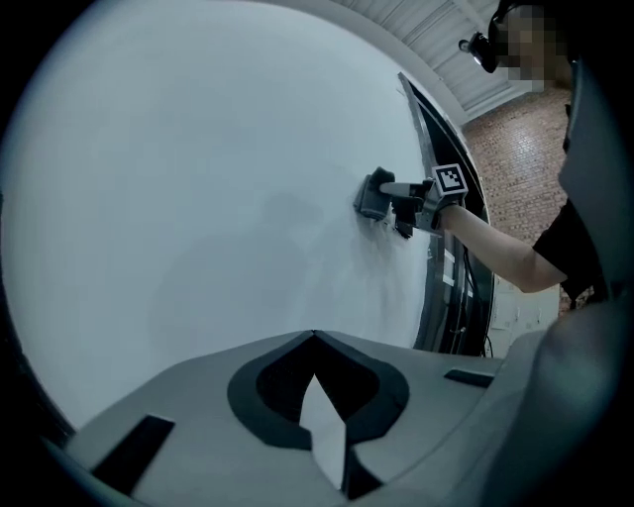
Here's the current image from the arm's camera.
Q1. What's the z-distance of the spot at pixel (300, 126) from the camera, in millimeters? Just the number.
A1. 297

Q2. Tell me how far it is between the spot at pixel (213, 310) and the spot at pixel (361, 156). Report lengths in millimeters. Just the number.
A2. 488

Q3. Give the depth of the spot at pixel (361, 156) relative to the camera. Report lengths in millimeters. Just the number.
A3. 370

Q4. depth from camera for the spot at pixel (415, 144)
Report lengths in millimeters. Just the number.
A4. 557

